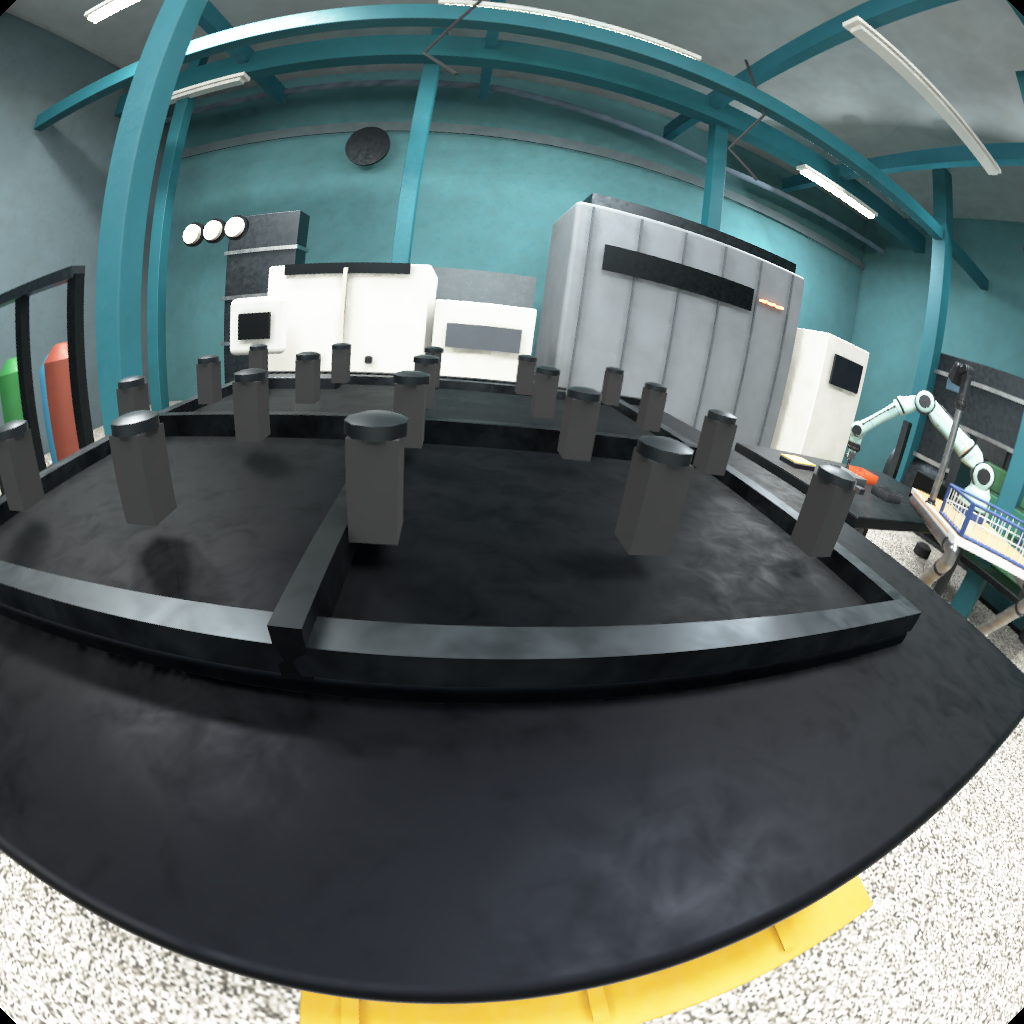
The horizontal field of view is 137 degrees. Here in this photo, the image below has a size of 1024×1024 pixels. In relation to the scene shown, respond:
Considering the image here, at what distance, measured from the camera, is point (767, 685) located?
0.398 metres

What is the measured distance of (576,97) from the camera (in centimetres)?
396.4

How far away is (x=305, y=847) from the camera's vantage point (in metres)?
0.206

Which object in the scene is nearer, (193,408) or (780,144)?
(193,408)

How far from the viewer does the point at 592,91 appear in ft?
12.697

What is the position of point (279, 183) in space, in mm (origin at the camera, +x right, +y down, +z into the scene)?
(-3182, -4496, 4054)

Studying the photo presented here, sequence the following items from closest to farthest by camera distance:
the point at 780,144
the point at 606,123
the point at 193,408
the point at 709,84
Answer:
the point at 193,408 < the point at 709,84 < the point at 780,144 < the point at 606,123

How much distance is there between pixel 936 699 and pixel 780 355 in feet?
15.612

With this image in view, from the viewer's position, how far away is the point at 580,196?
4.696 meters

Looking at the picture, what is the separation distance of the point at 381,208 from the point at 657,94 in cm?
371.8

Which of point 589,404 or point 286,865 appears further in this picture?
point 589,404

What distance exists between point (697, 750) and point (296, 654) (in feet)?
1.173

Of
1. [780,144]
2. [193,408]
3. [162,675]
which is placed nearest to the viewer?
[162,675]

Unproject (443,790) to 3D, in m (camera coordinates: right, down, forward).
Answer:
(-0.052, 0.209, 0.274)

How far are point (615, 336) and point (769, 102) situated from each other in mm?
2871

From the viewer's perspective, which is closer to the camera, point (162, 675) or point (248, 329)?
point (162, 675)

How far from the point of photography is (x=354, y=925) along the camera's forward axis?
0.538 feet

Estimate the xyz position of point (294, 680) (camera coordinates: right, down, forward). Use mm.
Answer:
(-188, 146, 320)

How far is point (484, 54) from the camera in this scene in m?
2.624

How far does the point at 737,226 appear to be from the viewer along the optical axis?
497.2cm

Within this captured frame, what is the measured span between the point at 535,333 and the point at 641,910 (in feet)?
19.601

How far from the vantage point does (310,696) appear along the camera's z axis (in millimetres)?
332

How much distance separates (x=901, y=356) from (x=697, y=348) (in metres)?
4.914
